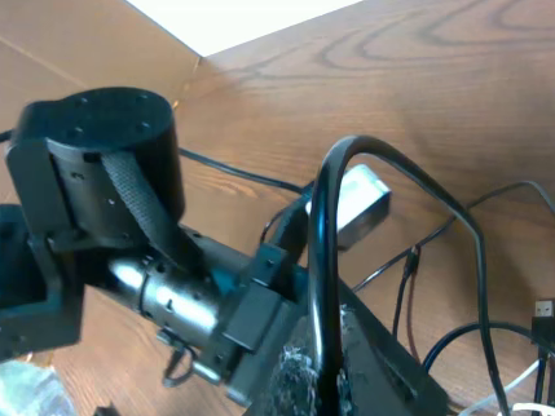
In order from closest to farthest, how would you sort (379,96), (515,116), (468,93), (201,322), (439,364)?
(201,322) < (439,364) < (515,116) < (468,93) < (379,96)

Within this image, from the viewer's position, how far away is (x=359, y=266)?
0.43 metres

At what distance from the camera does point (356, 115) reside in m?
0.53

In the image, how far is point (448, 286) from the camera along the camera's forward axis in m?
0.35

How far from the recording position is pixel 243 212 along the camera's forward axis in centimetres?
63.4

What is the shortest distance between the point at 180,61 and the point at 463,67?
0.79 metres

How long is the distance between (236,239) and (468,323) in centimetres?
36.8

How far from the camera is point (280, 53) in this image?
2.505ft

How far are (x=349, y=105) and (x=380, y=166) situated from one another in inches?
4.95

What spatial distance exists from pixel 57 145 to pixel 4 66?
865 millimetres

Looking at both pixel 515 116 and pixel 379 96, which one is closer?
pixel 515 116

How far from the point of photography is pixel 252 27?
0.84 meters

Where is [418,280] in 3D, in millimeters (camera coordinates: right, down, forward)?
(129, 67, 372)

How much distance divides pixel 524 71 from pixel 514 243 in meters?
0.17

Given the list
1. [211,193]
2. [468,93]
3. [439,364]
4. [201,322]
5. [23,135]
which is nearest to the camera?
[23,135]

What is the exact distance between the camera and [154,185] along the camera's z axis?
7.58 inches

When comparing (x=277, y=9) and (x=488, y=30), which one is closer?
(x=488, y=30)

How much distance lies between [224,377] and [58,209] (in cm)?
10.4

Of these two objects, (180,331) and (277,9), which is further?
(277,9)

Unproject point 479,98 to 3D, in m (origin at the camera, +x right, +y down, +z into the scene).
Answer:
(0.202, -0.110, 0.401)

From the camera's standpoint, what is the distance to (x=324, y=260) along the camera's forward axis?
0.09 m

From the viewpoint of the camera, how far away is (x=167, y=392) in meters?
0.59

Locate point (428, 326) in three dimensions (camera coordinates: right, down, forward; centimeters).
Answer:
(12.9, 10.1, 34.7)
